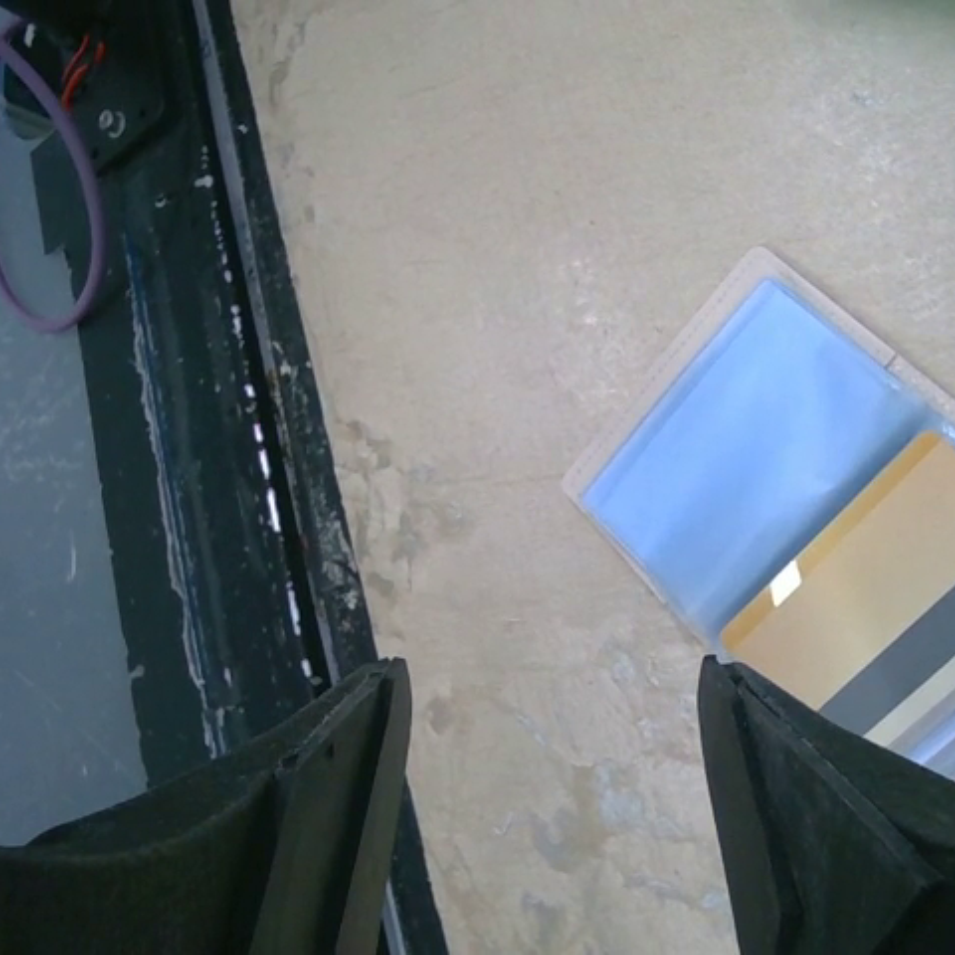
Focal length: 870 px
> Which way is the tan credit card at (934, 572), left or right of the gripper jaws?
right
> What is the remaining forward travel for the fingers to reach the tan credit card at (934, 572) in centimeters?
6.7 centimeters
